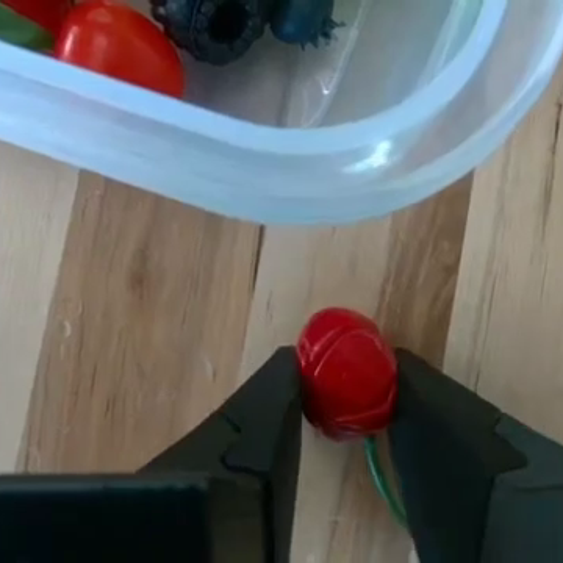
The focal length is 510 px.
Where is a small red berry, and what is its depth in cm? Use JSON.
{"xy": [347, 372], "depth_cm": 9.3}
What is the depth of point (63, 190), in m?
0.115
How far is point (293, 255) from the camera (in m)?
0.114
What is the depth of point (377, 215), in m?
0.110
